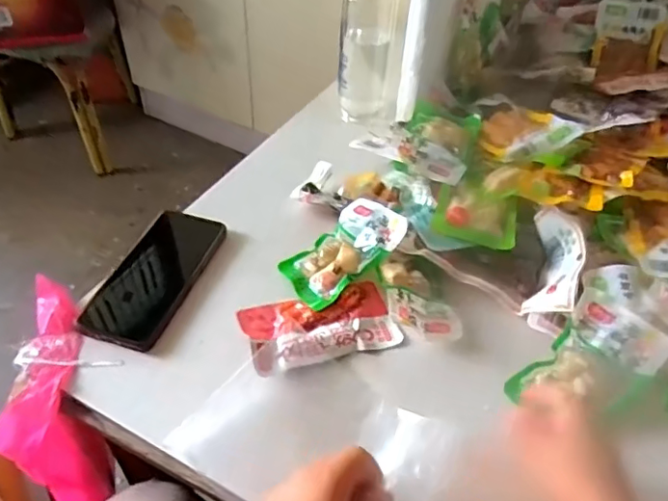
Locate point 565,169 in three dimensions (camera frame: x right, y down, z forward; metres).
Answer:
(0.228, -0.080, 0.556)

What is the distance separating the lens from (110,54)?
150.4cm

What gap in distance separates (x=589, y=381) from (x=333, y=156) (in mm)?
410

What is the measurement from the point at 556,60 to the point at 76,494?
2.302 feet

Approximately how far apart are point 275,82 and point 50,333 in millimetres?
914

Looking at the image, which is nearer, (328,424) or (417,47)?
(328,424)

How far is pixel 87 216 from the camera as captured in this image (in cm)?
131.6

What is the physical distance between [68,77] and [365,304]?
1041mm

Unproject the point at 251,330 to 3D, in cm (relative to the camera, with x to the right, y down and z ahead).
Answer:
(-7.4, 7.2, 51.4)

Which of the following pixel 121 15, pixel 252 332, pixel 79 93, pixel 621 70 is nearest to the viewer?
pixel 252 332

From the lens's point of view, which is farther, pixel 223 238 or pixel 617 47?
pixel 617 47

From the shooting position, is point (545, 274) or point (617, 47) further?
point (617, 47)

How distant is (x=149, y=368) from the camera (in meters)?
0.492

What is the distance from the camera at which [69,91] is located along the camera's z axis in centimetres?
126.1

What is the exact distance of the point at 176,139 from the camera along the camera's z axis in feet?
5.476

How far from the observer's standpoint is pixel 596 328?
1.603 ft

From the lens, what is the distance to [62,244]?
4.056 ft

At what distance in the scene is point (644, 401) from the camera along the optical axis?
456mm

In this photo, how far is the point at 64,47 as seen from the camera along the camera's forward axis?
1.270 meters

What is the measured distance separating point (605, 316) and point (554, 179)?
14.6cm

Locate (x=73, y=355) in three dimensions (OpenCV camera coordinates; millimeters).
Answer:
(-223, 91, 493)

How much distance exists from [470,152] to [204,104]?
94.8 centimetres

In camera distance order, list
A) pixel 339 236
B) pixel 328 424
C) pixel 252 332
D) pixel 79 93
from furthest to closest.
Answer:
pixel 79 93, pixel 339 236, pixel 252 332, pixel 328 424
